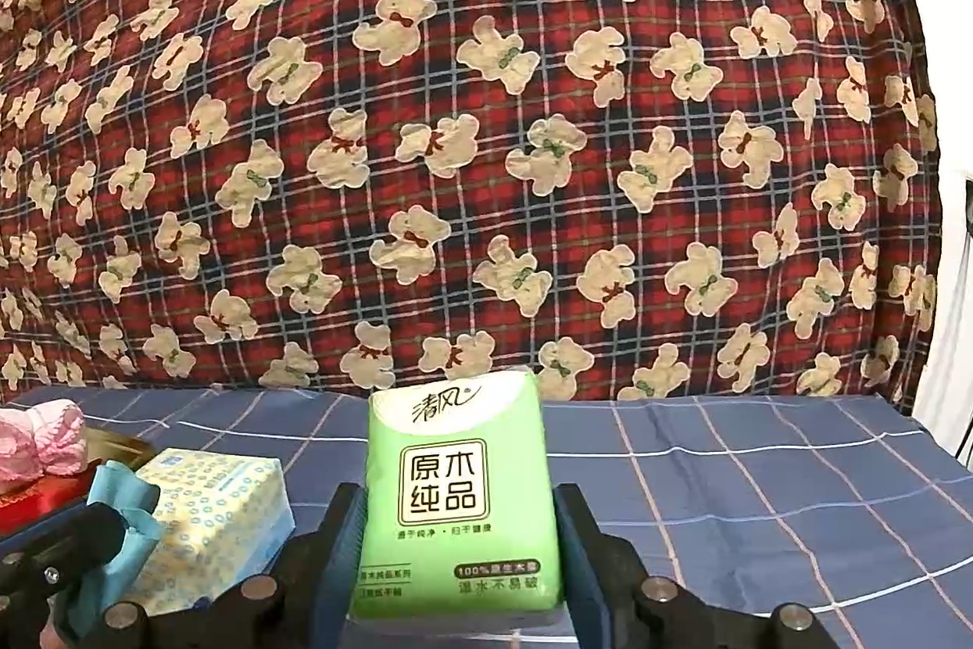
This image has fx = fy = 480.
Suppose someone pokes the light blue cloth at <117, 487> so it slides left in the picture; does it go toward the centre or away from the centre of the frame?
Answer:
Away from the centre
Would the yellow tissue box at <225, 515> be on the right or left hand side of a person looking over the camera's shoulder?
Answer:
Left
